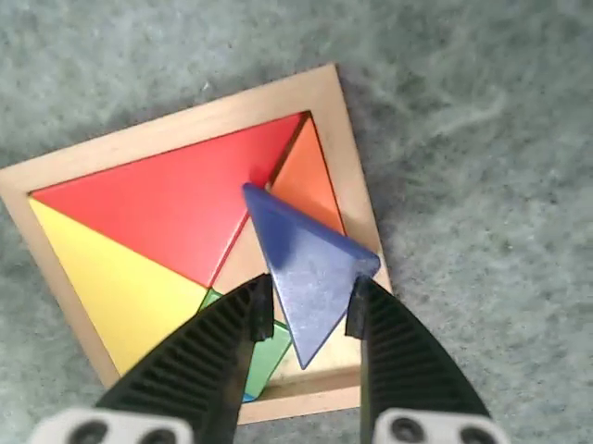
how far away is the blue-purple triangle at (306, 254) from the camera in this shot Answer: 133 millimetres
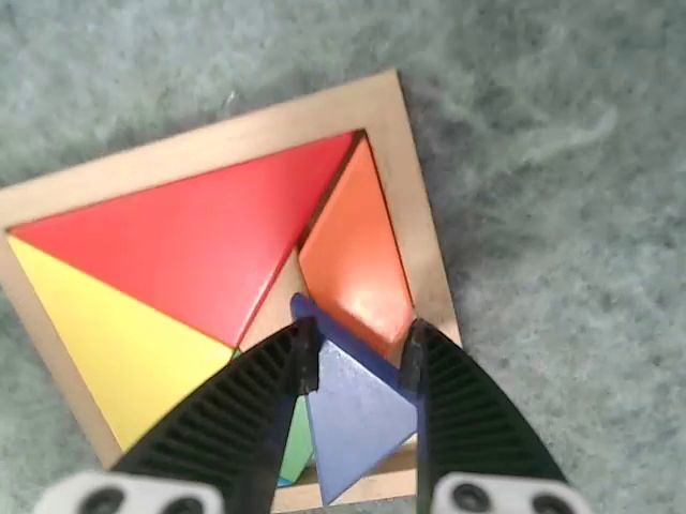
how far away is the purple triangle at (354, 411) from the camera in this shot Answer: 123 millimetres
